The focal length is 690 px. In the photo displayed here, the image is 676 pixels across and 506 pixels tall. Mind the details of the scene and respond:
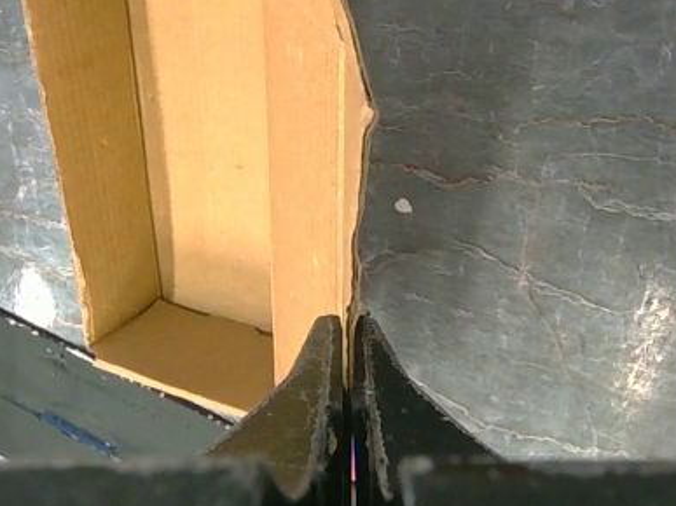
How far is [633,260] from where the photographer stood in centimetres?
24.9

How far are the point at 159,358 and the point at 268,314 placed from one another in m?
0.053

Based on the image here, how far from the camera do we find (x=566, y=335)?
0.888ft

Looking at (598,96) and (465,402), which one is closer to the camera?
(598,96)

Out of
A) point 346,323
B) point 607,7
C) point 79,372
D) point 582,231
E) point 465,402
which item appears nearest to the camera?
point 346,323

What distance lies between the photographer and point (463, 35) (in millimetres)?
249

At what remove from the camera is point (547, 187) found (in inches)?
10.00

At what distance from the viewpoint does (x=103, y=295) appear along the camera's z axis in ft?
1.037

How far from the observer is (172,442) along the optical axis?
0.395 metres

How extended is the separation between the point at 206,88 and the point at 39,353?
0.228 metres

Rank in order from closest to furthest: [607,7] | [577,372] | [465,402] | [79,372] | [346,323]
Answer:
[346,323] → [607,7] → [577,372] → [465,402] → [79,372]

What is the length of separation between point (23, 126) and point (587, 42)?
0.937ft

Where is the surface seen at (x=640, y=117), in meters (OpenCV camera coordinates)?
(0.105, -0.047, 0.232)

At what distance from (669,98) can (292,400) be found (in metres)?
0.189

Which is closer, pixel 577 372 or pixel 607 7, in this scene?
pixel 607 7

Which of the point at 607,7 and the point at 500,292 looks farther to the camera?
the point at 500,292

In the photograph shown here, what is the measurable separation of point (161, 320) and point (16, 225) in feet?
0.401

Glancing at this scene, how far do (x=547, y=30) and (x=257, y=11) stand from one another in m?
0.108

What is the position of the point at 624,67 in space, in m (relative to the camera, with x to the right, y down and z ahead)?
(0.098, -0.064, 0.229)

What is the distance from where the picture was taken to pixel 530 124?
0.817ft

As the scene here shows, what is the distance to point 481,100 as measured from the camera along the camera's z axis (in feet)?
0.833

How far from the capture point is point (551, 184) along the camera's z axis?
25.3cm

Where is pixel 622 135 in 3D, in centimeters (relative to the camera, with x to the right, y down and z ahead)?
(10.0, -4.2, 23.6)
